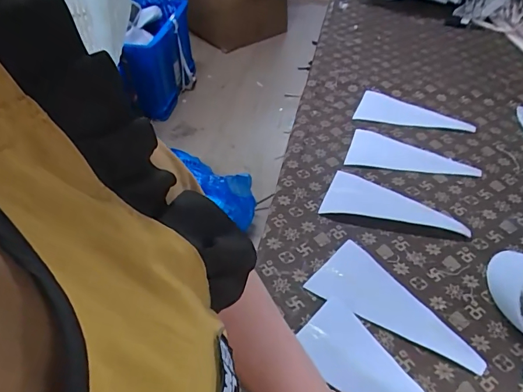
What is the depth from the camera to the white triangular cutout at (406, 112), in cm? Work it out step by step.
Edge pixels: (354, 112), (476, 128)
Physical size across the line of sight ≈ 25.2 cm
Apparent size = √((476 − 354)² + (128 − 112)²) = 123 px
Focal length ≈ 420 px
Depth = focal length × physical size / apparent size = 420 × 25.2 / 123 = 86.0 cm
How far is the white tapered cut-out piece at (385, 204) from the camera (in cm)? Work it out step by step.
Edge pixels: (319, 208), (471, 232)
Physical size across the line of sight ≈ 24.8 cm
Apparent size = √((471 − 319)² + (232 − 208)²) = 154 px
Depth = focal length × physical size / apparent size = 420 × 24.8 / 154 = 67.6 cm
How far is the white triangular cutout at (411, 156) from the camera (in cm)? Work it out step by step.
Edge pixels: (345, 158), (482, 172)
Physical size across the line of sight ≈ 25.3 cm
Apparent size = √((482 − 345)² + (172 − 158)²) = 138 px
Depth = focal length × physical size / apparent size = 420 × 25.3 / 138 = 77.0 cm
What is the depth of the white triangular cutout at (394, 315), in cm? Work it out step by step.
Edge pixels: (309, 278), (486, 367)
Physical size across the line of sight ≈ 26.7 cm
Apparent size = √((486 − 309)² + (367 − 278)²) = 198 px
Depth = focal length × physical size / apparent size = 420 × 26.7 / 198 = 56.6 cm
